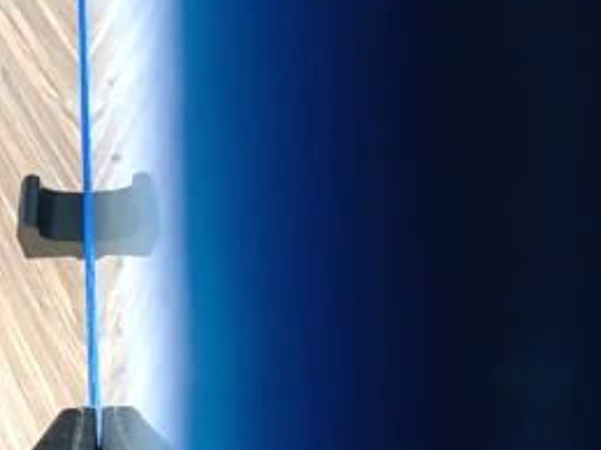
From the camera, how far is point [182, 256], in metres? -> 0.19 m
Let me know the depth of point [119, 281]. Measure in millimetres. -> 222 mm
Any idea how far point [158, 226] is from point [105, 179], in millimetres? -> 43 mm
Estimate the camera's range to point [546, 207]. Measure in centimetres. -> 15 cm
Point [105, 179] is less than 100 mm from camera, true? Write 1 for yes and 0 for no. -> 0
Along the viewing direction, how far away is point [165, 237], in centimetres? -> 20 cm
